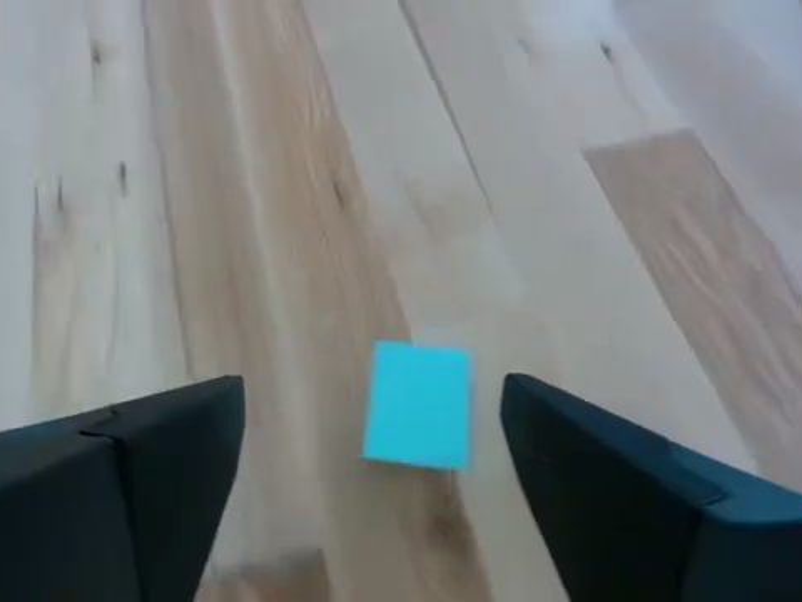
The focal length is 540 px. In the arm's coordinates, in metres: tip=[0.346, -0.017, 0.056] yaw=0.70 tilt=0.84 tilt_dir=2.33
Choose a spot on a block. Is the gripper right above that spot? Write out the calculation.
Block: pixel (418, 405)
Going straight down, the gripper lands at: (372, 455)
Offset right in the picture ≈ 0.014 m
Offset up in the picture ≈ 0.013 m
Picture right, in the arm's axes = (cos(yaw), sin(yaw)) = (cos(0.70), sin(0.70)) = (0.765, 0.644)
Picture up, in the arm's axes = (-sin(yaw), cos(yaw)) = (-0.644, 0.765)
Move = offset right * picture right + offset up * picture up = 0.014 * (0.765, 0.644) + 0.013 * (-0.644, 0.765) = (0.002, 0.019) m
New position = tip + move = (0.346, -0.017) + (0.002, 0.019) = (0.348, 0.002) m
Length of the move = sqrt(0.002^2 + 0.019^2) = 0.019 m
Lined up (within 0.02 m)? 0.019 < 0.02, so yes
